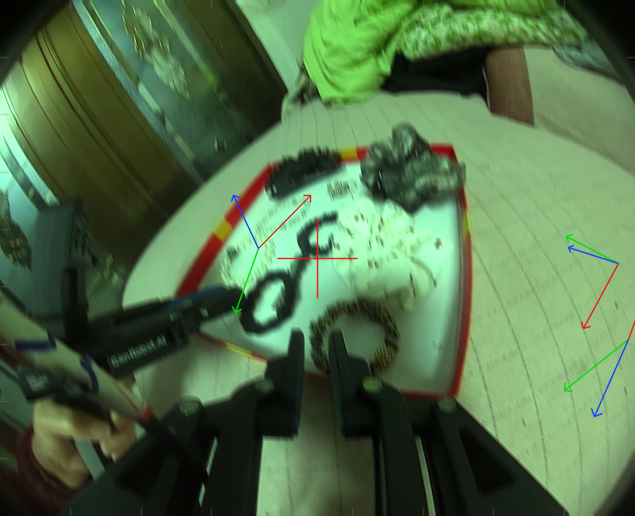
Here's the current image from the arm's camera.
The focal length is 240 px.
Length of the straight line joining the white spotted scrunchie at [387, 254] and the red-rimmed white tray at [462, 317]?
6.7cm
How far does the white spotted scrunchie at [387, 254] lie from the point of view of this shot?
15.9cm
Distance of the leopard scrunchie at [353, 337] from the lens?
16.3cm
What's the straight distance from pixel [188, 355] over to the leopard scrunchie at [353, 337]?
17.0cm
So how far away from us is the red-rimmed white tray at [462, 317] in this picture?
13.3cm
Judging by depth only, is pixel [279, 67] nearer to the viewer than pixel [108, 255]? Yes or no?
no
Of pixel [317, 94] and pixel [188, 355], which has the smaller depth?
pixel [188, 355]
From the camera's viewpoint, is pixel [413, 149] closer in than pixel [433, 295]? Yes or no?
no
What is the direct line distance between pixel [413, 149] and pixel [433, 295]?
14.2cm
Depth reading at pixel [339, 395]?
7.8cm
